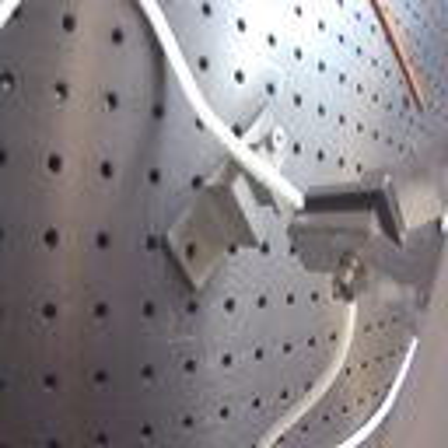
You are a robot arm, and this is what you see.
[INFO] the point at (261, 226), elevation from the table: 28 millimeters
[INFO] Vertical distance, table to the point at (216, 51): 0 millimeters
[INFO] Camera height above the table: 165 millimeters
